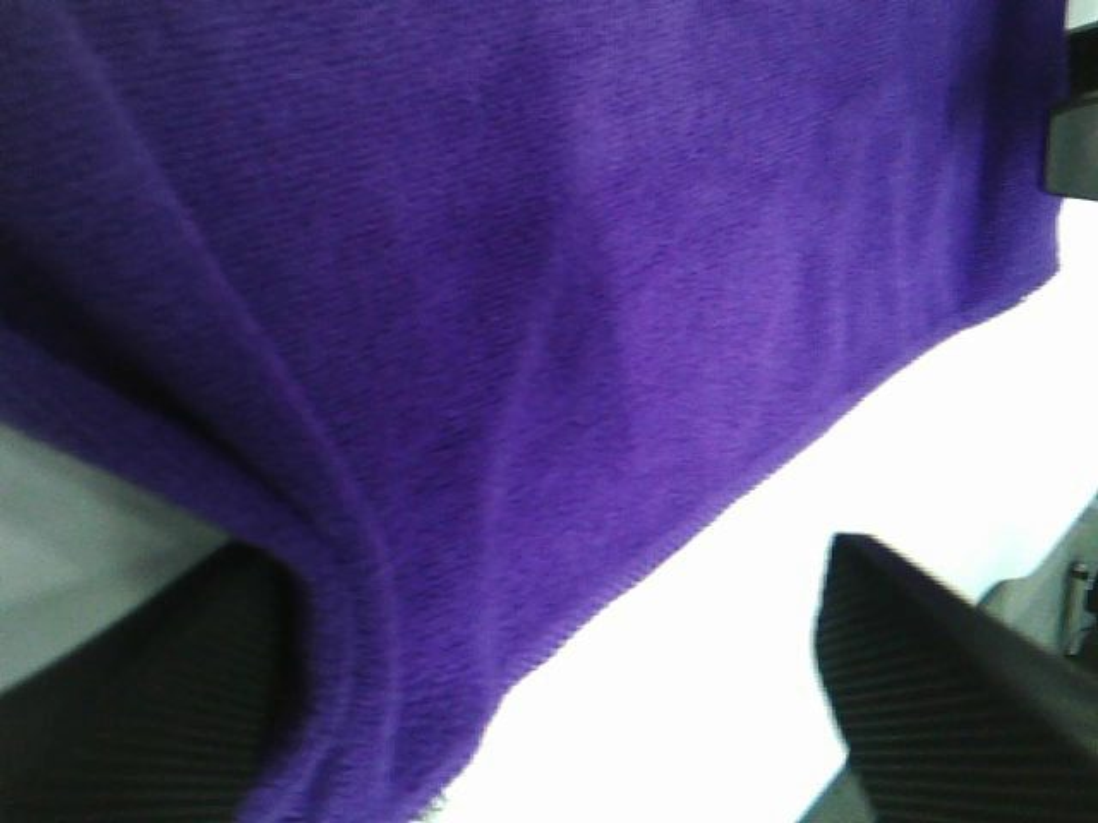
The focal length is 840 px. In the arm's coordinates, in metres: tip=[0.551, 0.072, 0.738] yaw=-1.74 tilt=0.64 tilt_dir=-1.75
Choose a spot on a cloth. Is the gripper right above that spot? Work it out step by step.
Cloth: at (452, 299)
Where the gripper would land: (452, 520)
Gap right in the image ≈ 0.004 m
Gap up in the image ≈ 0.035 m
Image right, in the arm's axes = (cos(yaw), sin(yaw)) = (cos(-1.74), sin(-1.74)) = (-0.168, -0.986)
Image up, in the arm's axes = (-sin(yaw), cos(yaw)) = (0.986, -0.168)
Move = gap right × image right + gap up × image up = 0.004 × (-0.168, -0.986) + 0.035 × (0.986, -0.168) = (0.034, -0.010) m
Target = tip + move = (0.551, 0.072) + (0.034, -0.010) = (0.585, 0.062) m
Length of the move = √(0.034² + (-0.010)²) = 0.035 m
Lined up (within 0.02 m)? 0.035 ≥ 0.02, so no
